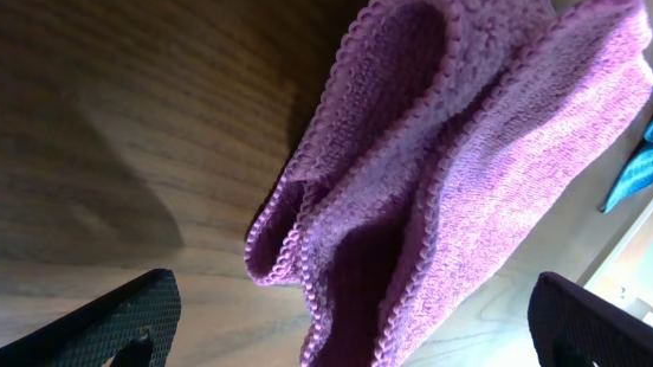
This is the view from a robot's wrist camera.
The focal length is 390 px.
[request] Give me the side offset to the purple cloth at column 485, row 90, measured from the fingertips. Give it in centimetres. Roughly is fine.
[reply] right 3 cm
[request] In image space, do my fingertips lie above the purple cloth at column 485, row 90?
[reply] no
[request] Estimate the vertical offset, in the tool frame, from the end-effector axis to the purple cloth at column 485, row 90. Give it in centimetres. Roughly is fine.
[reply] up 5 cm
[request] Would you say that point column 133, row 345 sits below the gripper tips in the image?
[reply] yes
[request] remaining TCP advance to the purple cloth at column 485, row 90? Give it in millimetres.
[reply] 6 mm
